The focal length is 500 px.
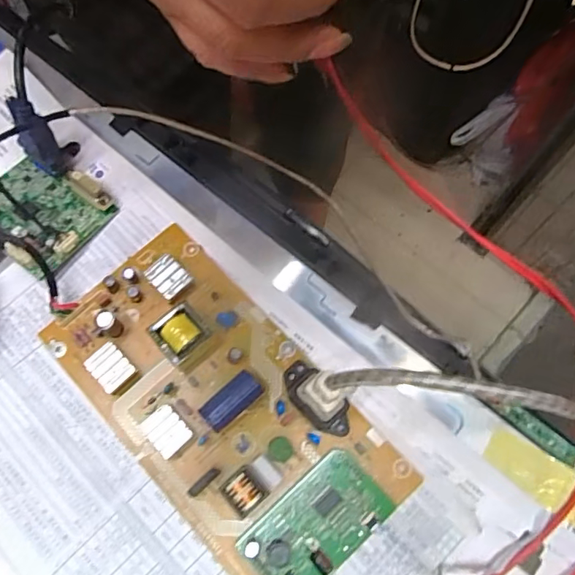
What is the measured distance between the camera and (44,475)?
26.6 cm

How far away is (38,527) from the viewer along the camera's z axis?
257 mm

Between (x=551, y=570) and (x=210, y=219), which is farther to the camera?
(x=210, y=219)

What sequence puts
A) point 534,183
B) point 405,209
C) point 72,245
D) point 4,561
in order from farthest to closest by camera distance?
1. point 405,209
2. point 534,183
3. point 72,245
4. point 4,561

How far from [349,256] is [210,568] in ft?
0.66

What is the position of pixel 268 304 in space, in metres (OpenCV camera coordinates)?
(-0.013, 0.011, 0.310)

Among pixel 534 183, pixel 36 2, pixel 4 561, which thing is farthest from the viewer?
pixel 534 183

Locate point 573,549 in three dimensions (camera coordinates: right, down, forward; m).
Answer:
(0.148, 0.137, 0.269)

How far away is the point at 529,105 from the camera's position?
118.9 cm

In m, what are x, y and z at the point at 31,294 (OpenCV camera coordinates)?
(-0.165, 0.004, 0.305)

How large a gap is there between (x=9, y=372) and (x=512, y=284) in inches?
48.19

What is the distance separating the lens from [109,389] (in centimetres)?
27.2

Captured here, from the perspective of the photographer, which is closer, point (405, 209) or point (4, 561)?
point (4, 561)

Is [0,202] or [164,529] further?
[0,202]

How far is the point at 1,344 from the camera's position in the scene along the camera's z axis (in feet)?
0.95

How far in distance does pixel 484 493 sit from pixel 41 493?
0.25 m

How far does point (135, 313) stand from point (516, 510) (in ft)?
0.80

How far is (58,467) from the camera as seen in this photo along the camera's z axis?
10.56 inches

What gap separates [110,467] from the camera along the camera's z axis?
271 millimetres

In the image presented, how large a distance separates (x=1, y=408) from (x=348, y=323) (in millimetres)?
216

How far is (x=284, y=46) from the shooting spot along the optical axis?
239 mm

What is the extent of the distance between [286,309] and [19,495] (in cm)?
19.0

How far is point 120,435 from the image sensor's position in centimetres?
27.5
